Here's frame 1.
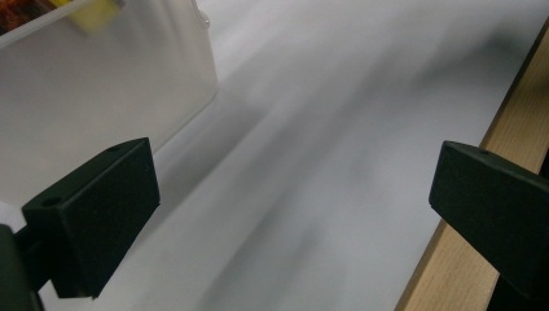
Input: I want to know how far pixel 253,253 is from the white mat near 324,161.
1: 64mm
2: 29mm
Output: 1
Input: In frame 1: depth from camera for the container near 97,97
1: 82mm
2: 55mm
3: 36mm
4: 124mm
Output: 4
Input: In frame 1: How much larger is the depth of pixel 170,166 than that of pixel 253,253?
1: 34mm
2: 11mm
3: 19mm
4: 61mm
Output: 1
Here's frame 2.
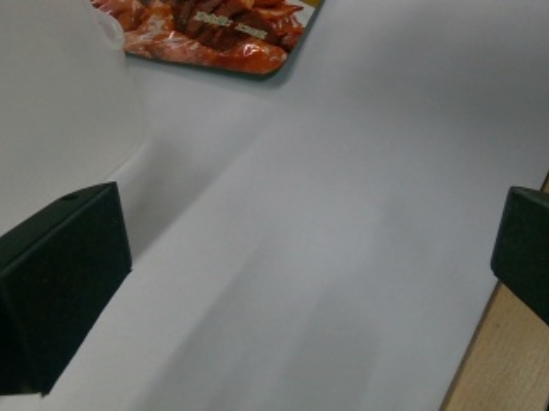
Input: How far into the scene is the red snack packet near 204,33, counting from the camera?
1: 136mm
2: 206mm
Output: 2
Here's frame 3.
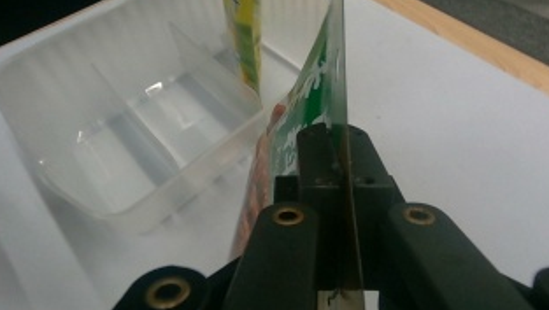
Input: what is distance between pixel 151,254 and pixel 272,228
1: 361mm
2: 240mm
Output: 2
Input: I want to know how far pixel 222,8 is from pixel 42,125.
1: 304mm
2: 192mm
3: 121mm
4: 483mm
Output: 2
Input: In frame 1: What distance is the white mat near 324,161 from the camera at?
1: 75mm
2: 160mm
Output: 2
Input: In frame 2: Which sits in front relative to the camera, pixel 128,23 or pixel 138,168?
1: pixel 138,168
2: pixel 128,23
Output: 1
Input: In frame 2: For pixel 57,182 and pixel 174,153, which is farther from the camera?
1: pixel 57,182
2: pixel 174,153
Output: 2
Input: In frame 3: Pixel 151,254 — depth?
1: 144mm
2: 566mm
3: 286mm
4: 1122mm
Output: 3
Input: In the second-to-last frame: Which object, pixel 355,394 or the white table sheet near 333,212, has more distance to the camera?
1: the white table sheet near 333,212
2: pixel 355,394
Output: 1
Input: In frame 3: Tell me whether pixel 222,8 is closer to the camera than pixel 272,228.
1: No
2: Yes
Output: 1
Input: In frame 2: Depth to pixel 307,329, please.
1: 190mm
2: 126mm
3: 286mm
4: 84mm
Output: 2
